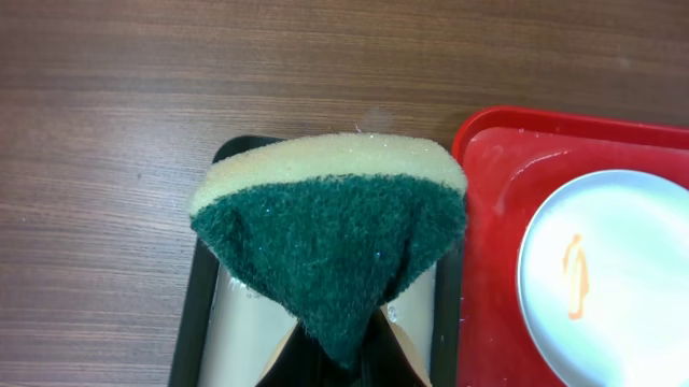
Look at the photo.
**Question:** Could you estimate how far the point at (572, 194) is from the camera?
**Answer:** 29.4 cm

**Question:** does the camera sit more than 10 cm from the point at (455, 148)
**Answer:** Yes

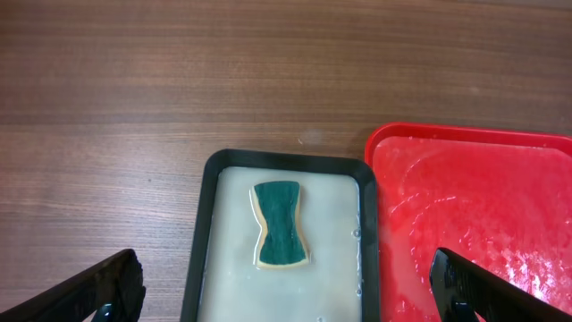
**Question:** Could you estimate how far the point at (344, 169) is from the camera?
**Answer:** 34.3 cm

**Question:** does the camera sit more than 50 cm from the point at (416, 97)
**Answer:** No

